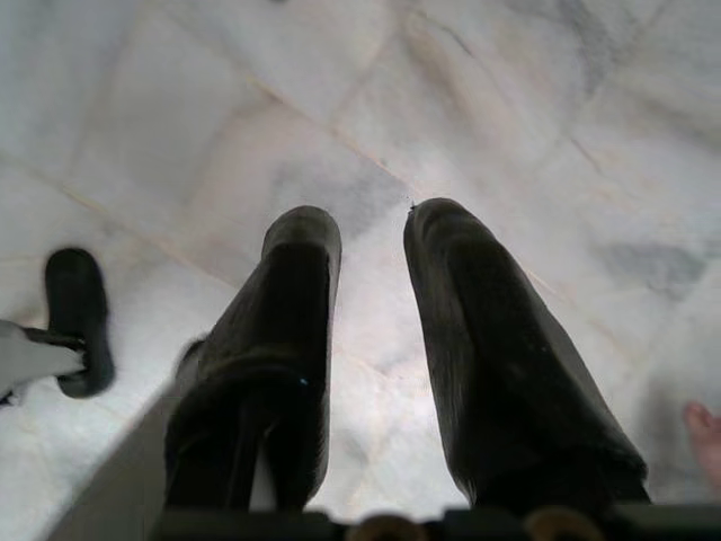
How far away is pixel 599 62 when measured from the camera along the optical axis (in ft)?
2.189

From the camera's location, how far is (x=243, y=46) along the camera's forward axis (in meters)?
0.606

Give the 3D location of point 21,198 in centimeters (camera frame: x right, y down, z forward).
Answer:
(-43.1, -8.7, 59.1)

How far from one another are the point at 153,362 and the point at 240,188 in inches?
10.59

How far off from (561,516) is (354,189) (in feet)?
1.950

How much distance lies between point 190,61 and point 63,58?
0.512 ft

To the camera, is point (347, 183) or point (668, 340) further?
point (668, 340)

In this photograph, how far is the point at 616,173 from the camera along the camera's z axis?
689 mm

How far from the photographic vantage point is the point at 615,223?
2.290ft

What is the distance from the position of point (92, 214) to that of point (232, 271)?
7.63 inches

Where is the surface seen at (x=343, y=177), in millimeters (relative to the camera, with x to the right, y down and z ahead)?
(-19, -123, 636)

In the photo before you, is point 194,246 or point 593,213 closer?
point 194,246

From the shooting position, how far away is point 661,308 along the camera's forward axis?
725 mm

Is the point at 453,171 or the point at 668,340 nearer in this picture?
the point at 453,171

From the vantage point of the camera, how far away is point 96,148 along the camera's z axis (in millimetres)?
595

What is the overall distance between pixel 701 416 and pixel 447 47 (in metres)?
0.703

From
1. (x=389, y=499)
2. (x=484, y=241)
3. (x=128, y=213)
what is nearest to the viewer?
(x=484, y=241)

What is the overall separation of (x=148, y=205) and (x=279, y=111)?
0.711 feet

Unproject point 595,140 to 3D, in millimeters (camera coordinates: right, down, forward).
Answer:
(356, -187, 676)

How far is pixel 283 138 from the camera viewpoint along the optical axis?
2.043ft

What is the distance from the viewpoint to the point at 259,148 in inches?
24.41

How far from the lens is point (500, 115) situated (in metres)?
0.655

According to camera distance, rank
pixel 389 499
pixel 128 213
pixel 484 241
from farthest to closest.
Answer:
pixel 389 499 > pixel 128 213 > pixel 484 241
